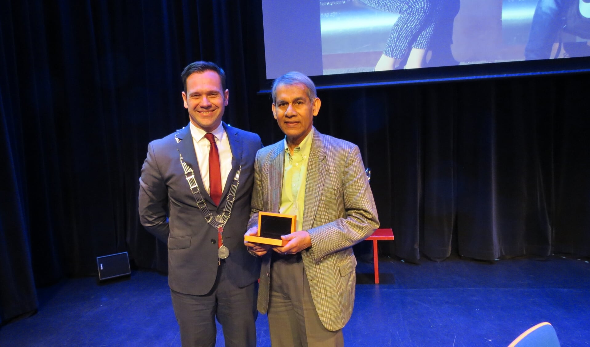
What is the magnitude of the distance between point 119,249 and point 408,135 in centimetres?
344

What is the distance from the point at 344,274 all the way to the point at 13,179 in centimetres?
311

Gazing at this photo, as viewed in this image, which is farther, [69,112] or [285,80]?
[69,112]

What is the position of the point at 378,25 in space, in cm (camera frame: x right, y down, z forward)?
(82, -146, 371)

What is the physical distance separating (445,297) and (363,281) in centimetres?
74

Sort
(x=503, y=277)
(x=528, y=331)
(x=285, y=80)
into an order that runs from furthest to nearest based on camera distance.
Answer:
(x=503, y=277), (x=285, y=80), (x=528, y=331)

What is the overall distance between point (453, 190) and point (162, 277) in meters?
3.23

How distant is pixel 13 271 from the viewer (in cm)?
321

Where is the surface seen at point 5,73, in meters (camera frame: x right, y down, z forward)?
(-2.56, -0.89, 3.35)

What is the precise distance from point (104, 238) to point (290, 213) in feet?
11.4

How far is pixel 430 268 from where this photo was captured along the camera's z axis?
12.8 feet

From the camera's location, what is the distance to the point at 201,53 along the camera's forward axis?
3.93m

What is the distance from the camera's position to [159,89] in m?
4.00

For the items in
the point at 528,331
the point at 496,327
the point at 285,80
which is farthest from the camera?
the point at 496,327

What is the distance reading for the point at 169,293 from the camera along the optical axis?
354 centimetres

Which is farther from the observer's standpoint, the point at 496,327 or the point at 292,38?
the point at 292,38

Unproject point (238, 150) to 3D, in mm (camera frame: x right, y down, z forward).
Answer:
(-260, -105, 1739)

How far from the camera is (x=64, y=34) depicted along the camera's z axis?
155 inches

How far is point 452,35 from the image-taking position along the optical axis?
3.60 m

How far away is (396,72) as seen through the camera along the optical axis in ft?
12.2

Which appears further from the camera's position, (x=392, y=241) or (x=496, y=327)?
(x=392, y=241)

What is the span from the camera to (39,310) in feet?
11.0

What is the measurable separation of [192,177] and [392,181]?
2925 millimetres
